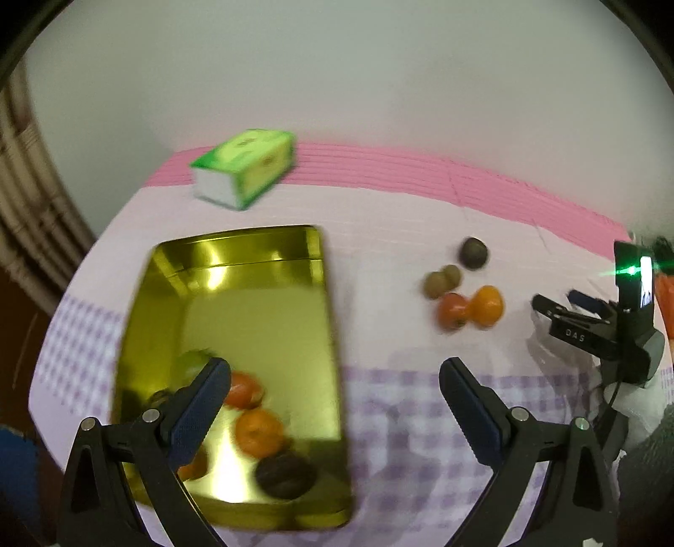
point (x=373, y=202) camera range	12.9 in
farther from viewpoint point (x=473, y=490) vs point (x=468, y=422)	Point (x=473, y=490)
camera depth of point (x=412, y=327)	8.8 in
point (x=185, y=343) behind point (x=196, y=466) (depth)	2.6 in
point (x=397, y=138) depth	15.9 in
